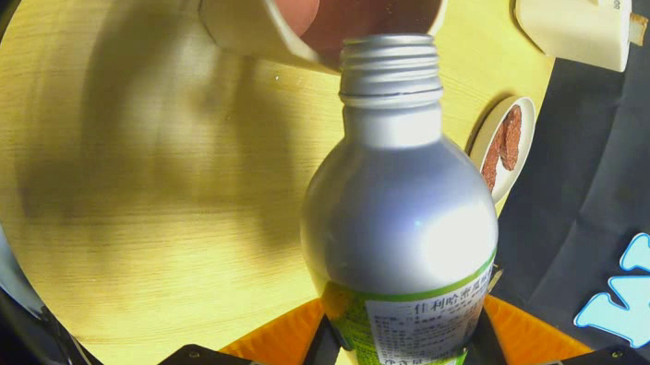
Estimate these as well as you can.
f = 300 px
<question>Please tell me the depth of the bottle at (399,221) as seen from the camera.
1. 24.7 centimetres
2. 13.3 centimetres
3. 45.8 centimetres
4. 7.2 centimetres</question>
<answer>4</answer>
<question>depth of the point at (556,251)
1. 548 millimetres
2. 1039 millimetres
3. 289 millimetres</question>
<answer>1</answer>
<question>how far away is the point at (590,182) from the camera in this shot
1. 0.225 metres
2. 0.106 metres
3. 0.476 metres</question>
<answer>3</answer>
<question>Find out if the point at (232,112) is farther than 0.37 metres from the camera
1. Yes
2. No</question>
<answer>2</answer>
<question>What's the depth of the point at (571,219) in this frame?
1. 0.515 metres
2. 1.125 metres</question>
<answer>1</answer>
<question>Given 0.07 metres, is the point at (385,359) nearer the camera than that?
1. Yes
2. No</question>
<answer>2</answer>
